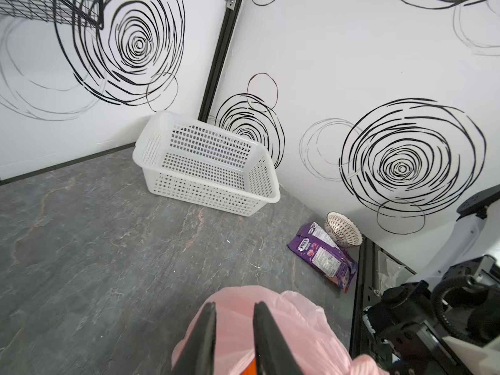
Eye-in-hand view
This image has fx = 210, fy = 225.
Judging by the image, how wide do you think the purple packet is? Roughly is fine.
About 0.09 m, judging by the image.
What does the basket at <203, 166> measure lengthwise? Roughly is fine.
0.35 m or so.
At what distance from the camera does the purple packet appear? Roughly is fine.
Its depth is about 0.56 m.
